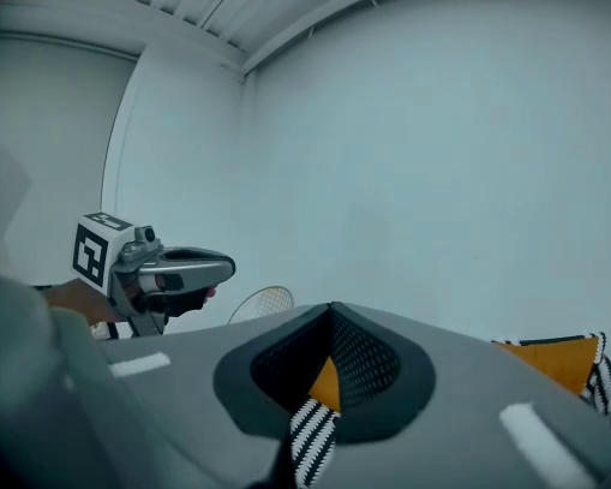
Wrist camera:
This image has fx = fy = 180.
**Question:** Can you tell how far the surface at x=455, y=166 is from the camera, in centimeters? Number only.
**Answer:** 61.3

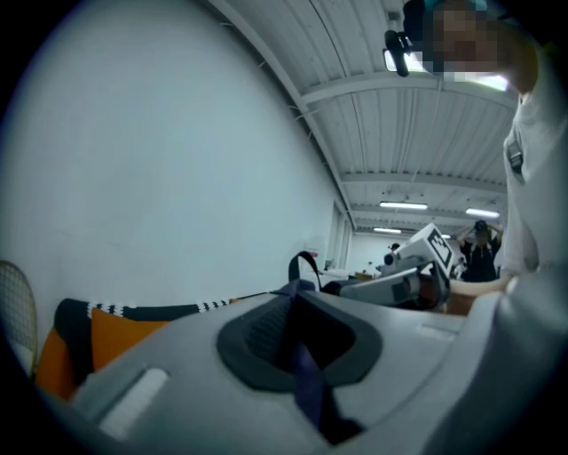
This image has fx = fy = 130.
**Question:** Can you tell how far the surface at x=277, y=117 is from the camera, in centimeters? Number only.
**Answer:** 130.3

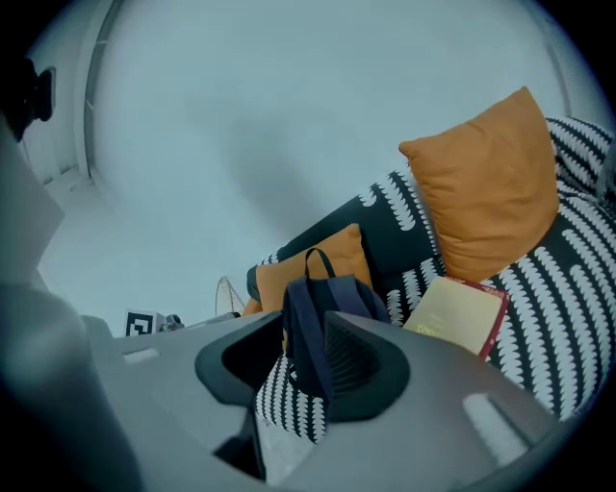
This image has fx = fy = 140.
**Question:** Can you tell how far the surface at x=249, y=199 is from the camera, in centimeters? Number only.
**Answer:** 59.0

